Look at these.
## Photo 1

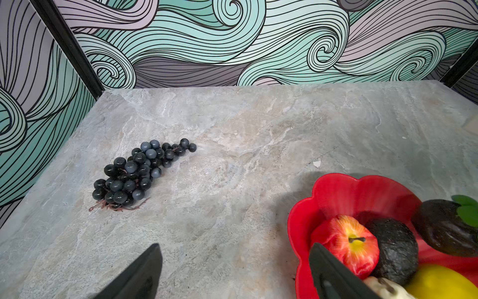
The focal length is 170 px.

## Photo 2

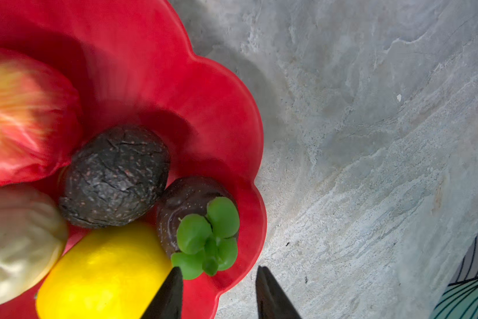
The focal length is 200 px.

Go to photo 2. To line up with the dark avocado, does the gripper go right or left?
left
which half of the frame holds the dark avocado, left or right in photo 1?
right
